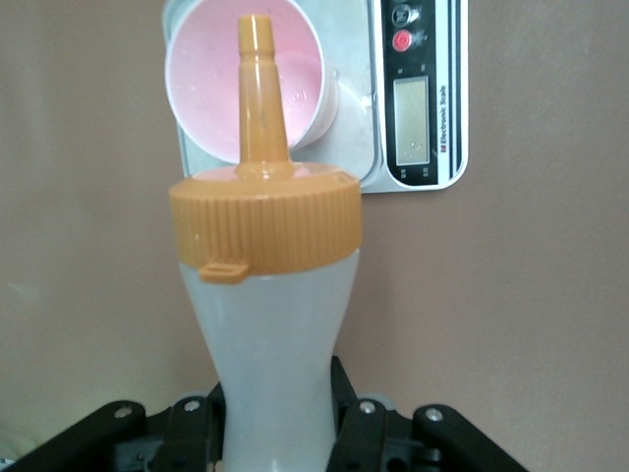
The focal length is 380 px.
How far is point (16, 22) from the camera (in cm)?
33.3
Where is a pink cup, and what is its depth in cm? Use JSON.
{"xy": [201, 56], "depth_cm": 17.8}
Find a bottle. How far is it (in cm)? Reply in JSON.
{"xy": [267, 225], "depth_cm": 8.8}
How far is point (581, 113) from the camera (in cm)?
23.8
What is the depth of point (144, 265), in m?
0.35
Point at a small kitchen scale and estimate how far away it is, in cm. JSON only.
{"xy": [396, 53], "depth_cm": 24.0}
